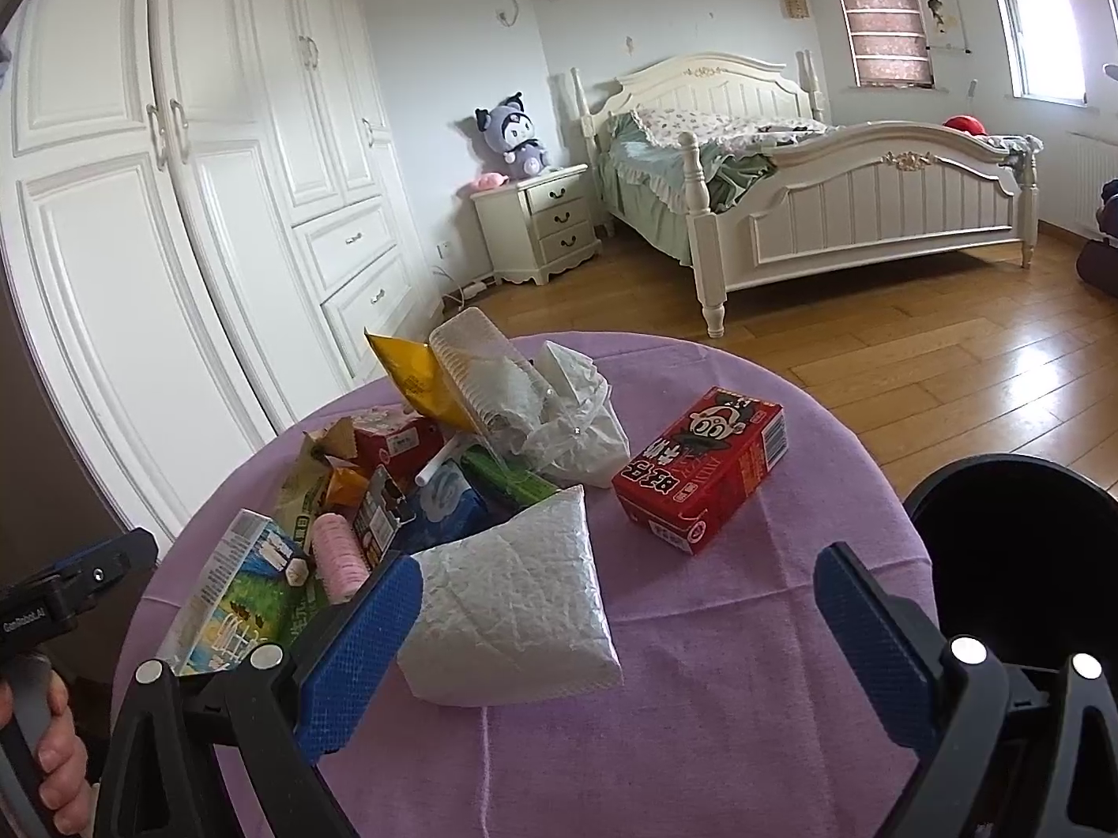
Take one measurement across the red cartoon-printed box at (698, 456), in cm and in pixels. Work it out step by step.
Actual span ≈ 5.3 cm
Endpoints: (667, 428), (748, 500)
Apparent span = √((748 - 667)² + (500 - 428)²) = 108 px
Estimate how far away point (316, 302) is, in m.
1.17
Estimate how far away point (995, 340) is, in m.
1.24
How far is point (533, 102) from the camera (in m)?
2.77
